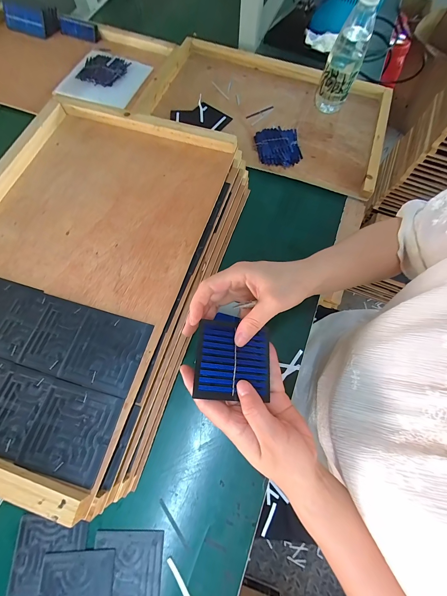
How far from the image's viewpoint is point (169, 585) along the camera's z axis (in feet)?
0.948

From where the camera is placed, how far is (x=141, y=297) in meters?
0.301

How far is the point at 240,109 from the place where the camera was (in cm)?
53.4

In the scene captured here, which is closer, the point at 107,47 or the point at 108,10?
the point at 107,47

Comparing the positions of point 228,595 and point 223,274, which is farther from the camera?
point 228,595

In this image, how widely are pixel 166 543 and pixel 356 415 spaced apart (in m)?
0.271

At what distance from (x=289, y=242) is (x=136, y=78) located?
1.728 ft

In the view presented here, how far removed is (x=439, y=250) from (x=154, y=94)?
22.72 inches

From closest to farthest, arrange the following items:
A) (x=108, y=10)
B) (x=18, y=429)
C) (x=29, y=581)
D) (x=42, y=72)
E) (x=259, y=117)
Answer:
(x=18, y=429) → (x=29, y=581) → (x=259, y=117) → (x=42, y=72) → (x=108, y=10)

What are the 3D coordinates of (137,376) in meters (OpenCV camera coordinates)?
(-0.090, 0.082, 0.266)

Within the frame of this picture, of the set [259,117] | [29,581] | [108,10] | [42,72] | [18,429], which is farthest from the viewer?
[108,10]

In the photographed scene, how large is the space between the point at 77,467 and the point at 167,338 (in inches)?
5.78

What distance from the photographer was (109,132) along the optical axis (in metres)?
0.393

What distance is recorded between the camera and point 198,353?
0.257 metres

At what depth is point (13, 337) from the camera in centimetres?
28.3

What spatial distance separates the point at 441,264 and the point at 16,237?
0.499 meters

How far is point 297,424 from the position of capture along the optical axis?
259 mm

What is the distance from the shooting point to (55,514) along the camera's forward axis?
0.214 meters

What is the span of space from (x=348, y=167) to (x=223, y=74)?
350 millimetres

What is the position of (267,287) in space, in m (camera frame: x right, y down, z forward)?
(0.044, -0.011, 0.256)

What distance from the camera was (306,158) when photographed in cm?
48.7

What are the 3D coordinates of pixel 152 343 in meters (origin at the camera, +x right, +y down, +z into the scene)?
(-0.078, 0.051, 0.280)
